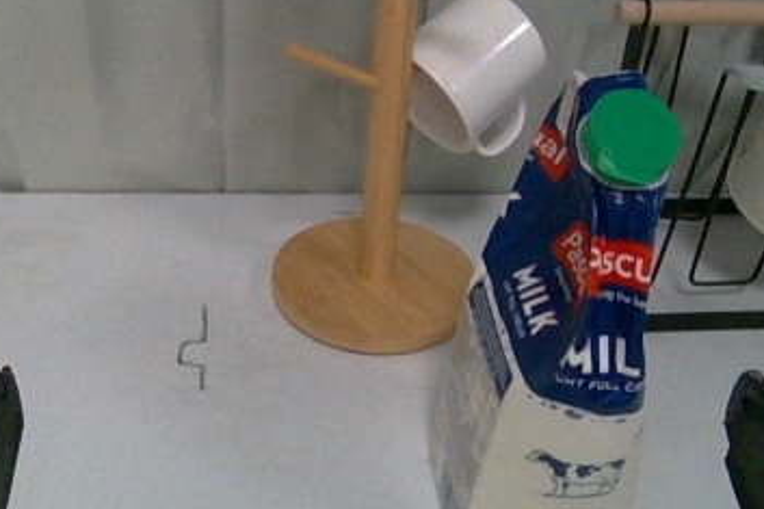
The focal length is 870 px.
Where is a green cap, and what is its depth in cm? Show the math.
Position in the image: (633, 137)
Edges: (597, 103), (666, 172)
Size in pixels = √((666 − 597)² + (172 − 103)²) = 98 px
Actual size ≈ 3.0 cm
Depth = focal length × actual size / size in pixels = 870 × 3.0 / 98 = 26.6 cm
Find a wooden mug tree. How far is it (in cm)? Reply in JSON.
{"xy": [373, 284], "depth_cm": 50.9}
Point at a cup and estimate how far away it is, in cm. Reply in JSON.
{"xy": [479, 53], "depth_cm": 44.7}
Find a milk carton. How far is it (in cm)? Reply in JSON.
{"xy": [535, 425], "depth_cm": 30.3}
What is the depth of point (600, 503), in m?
0.331
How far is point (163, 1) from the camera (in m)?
0.515
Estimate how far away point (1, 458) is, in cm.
9.4
